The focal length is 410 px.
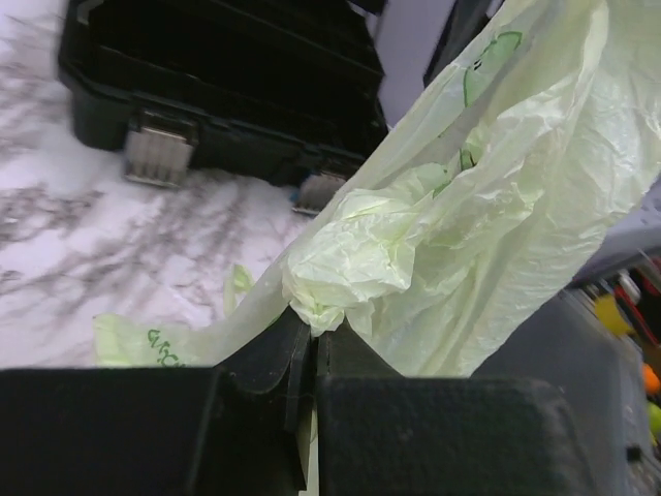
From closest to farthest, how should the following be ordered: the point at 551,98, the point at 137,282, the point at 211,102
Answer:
1. the point at 551,98
2. the point at 137,282
3. the point at 211,102

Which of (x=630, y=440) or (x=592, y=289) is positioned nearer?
(x=630, y=440)

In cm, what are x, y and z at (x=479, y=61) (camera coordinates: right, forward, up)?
(5.2, 14.4, 6.8)

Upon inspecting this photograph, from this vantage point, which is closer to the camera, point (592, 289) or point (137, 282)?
point (137, 282)

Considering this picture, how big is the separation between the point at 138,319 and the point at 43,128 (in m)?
0.24

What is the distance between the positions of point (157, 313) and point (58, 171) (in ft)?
0.62

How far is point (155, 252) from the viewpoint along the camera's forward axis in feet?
1.48

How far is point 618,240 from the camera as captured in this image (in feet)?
2.48

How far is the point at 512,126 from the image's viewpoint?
0.429ft

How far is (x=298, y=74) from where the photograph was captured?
61.7cm

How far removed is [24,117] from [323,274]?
1.633 feet

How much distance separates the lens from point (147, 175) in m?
0.47

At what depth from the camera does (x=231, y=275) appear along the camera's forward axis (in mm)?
475

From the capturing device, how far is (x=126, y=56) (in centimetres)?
55.1

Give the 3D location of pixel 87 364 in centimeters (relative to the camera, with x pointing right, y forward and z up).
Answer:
(-22.5, 36.6, -10.2)

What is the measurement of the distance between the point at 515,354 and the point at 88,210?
68.7cm

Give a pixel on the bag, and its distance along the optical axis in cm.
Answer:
[341, 279], 11.2 cm

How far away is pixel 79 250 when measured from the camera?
407 millimetres
